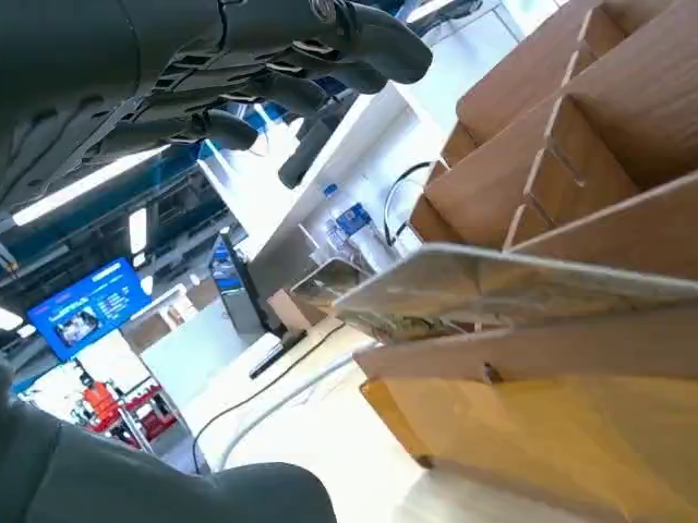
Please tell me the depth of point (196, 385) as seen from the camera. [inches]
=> 59.5 inches, roughly.
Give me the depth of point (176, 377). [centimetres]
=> Maybe 151.5 centimetres.
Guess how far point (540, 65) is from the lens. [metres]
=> Maybe 0.229 metres.
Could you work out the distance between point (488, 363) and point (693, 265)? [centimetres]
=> Best guess: 5.6 centimetres.
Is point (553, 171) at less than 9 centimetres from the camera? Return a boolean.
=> false
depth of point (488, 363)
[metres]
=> It's 0.140 metres away.
